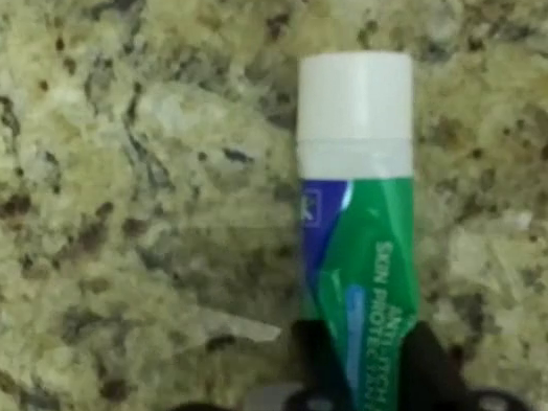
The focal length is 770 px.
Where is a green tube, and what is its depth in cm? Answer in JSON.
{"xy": [387, 247], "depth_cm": 15.8}
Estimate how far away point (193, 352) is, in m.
0.18
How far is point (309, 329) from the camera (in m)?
0.16
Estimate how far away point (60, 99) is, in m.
0.18
